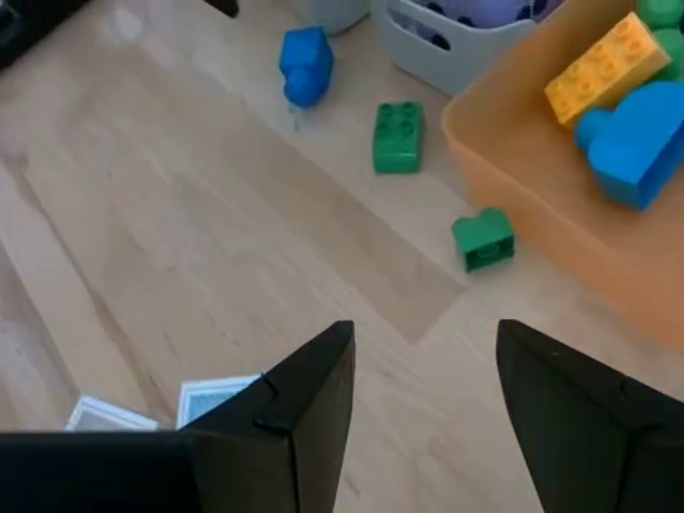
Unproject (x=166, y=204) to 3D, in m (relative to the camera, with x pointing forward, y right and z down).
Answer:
(0.384, -0.141, -0.042)

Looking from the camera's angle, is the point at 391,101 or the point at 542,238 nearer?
the point at 542,238

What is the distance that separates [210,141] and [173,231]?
0.084 metres

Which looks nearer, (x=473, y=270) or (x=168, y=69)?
(x=473, y=270)

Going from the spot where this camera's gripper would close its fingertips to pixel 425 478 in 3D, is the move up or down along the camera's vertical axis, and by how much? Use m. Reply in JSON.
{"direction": "down", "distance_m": 0.099}

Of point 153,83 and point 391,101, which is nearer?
point 391,101

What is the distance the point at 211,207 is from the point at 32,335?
0.557 ft

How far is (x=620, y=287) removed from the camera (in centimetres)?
21.8

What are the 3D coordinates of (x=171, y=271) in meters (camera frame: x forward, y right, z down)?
(0.355, -0.126, 0.011)

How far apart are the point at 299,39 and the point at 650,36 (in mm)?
244

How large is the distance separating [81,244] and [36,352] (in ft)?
0.295

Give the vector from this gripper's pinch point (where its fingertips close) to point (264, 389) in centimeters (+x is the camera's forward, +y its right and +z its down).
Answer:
(-3.7, -3.1, 0.1)

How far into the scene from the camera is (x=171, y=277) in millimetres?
352

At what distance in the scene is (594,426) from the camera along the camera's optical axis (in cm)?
6.2

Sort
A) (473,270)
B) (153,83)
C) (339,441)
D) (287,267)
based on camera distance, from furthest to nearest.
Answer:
(153,83)
(287,267)
(473,270)
(339,441)

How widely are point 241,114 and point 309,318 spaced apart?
0.652 ft

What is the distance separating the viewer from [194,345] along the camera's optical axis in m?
0.322

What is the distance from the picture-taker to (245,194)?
36.2 centimetres

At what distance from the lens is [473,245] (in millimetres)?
251

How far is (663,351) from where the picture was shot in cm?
22.6

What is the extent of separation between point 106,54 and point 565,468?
1.858 feet

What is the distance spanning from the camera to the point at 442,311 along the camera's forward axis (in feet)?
0.901

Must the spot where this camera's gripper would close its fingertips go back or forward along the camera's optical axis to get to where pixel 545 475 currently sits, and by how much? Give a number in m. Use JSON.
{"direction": "back", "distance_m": 0.029}

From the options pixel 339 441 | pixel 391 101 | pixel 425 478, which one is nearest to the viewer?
pixel 339 441

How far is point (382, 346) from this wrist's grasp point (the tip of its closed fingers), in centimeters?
17.4

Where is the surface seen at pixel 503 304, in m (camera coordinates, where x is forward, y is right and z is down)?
(0.264, 0.095, 0.028)

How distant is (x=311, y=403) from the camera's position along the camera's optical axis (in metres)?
0.067
